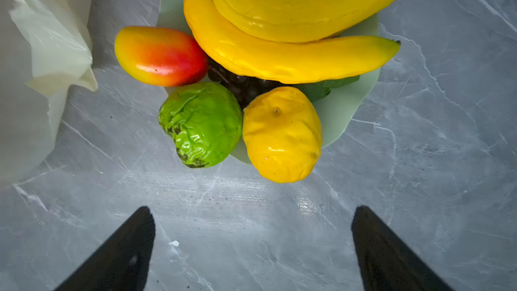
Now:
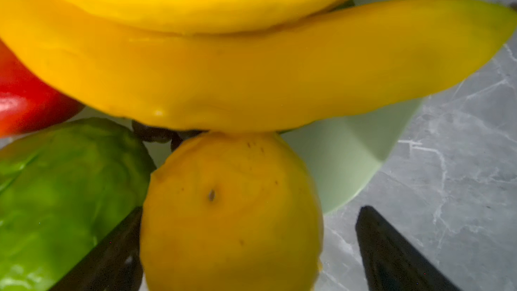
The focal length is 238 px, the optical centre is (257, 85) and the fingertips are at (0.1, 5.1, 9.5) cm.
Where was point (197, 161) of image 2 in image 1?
[269, 99]
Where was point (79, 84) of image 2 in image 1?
[234, 58]
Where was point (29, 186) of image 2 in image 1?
[204, 99]
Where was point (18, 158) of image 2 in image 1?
[197, 88]
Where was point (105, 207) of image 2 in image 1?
[230, 116]
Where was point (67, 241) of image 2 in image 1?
[217, 124]
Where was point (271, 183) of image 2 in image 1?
[302, 104]
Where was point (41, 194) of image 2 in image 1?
[209, 102]
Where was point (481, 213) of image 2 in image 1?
[419, 173]
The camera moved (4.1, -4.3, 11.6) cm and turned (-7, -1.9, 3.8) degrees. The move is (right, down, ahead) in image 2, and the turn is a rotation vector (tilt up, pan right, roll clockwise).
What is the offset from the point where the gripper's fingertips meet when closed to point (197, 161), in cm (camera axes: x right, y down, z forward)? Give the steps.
Match in image 1: (269, 99)
Lens distortion: small
Without the rotation = (269, 99) rotated by (7, 1.9, -3.8) degrees = (277, 69)
Parallax in y = 69 - 161 = -92 px
Pixels from centre = 69 - 85 = -16 px
Depth = (focal length * move down - pixels from centre * move ahead) / parallax = (238 * (-4.3) - (-16) * 11.6) / (-92) = (-1023.4 - (-185.6)) / (-92) = -837.8 / (-92) = 9.1 cm
Right of the camera: about -2.3 cm
Down from the camera: about 2.7 cm
From the fingertips = (right, down, depth) - fingertips = (-2.3, 2.7, 9.1) - (0.1, 5.1, 9.5) = (-2.4, -2.4, -0.4) cm
Between the fingers? no
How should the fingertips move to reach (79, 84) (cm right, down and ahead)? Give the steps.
Match in image 1: (234, 58)
Lens distortion: small
Without the rotation = (234, 58) rotated by (7, 1.9, -3.8) degrees = (239, 29)
Parallax in x = 239 - 79 = 160 px
Pixels from centre = 239 - 257 = -18 px
Depth = (focal length * move right - pixels from centre * move ahead) / parallax = (238 * 4.1 - (-18) * 11.6) / 160 = (975.8 - (-208.8)) / 160 = 1184.6 / 160 = 7.4 cm
Right of the camera = (x - centre x) * depth / focal length = (79 - 257) * 7.4 / 238 = -5.5 cm
Down from the camera = (y - centre y) * depth / focal length = (84 - 85) * 7.4 / 238 = 0.0 cm
From the fingertips = (right, down, depth) - fingertips = (-5.5, 0.0, 7.4) - (0.1, 5.1, 9.5) = (-5.6, -5.1, -2.1) cm
Between the fingers? no
